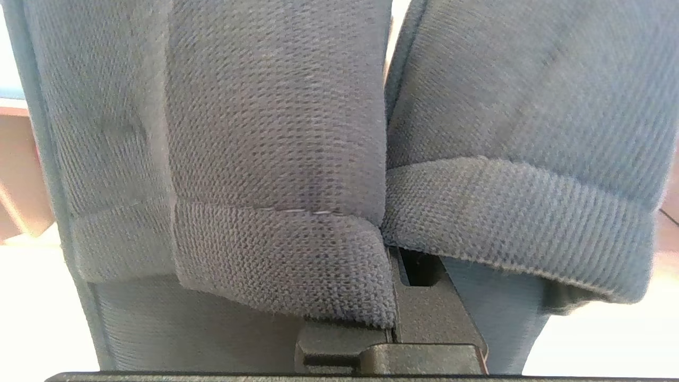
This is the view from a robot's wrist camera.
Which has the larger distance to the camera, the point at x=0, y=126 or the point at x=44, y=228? The point at x=44, y=228.
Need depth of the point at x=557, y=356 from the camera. 81.1 centimetres.
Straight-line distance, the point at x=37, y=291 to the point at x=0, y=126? 37.3 centimetres.
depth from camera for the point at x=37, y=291 77.9 centimetres.
